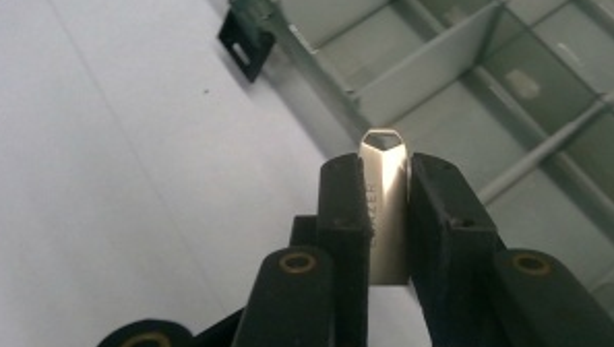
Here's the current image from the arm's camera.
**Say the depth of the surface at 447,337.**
7.4 cm

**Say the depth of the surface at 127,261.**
18.1 cm

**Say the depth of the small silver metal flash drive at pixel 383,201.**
9.2 cm

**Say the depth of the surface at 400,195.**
9.2 cm

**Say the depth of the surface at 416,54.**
14.4 cm

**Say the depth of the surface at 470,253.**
7.0 cm

